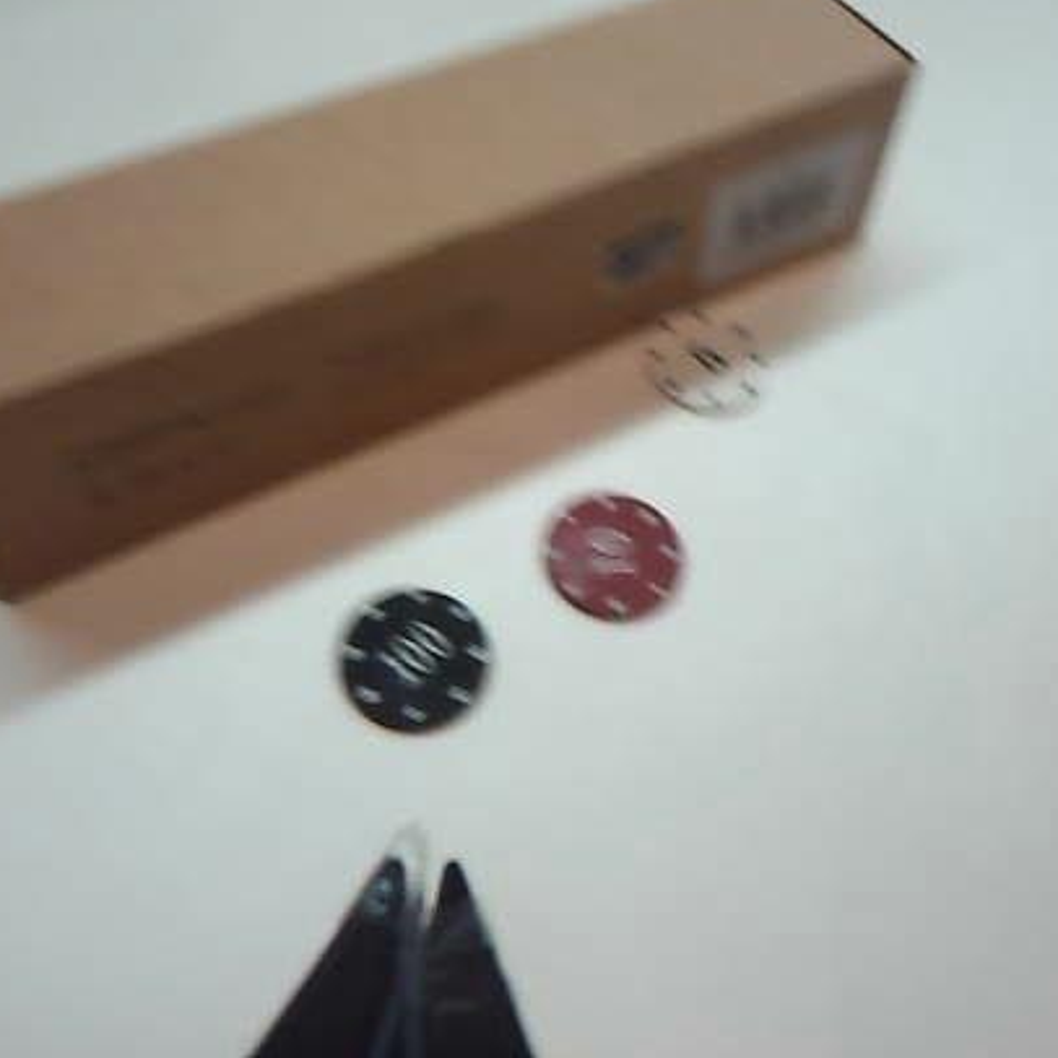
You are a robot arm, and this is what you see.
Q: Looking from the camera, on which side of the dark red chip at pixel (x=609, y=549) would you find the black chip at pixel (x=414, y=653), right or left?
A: left
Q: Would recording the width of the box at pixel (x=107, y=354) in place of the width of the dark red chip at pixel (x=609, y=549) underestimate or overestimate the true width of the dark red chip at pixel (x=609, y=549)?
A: overestimate
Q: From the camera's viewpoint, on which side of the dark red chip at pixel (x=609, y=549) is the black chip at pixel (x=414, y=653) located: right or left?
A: left
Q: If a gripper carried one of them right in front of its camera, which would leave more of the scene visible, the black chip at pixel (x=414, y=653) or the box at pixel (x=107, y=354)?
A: the black chip
